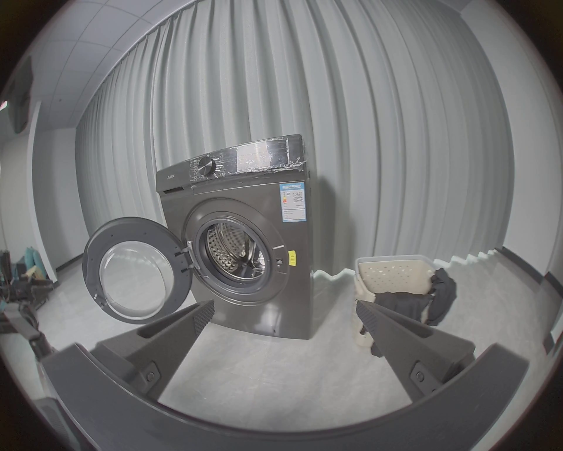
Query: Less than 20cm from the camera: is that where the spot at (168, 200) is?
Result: no
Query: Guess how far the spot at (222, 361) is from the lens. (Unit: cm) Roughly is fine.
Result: Maybe 53cm.
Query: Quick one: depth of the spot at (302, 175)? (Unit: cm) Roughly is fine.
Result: I'd estimate 39cm.
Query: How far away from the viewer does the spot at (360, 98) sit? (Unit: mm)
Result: 678mm or so.
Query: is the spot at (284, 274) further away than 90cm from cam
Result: no
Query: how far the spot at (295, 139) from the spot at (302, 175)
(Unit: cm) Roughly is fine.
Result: Estimated: 9cm.
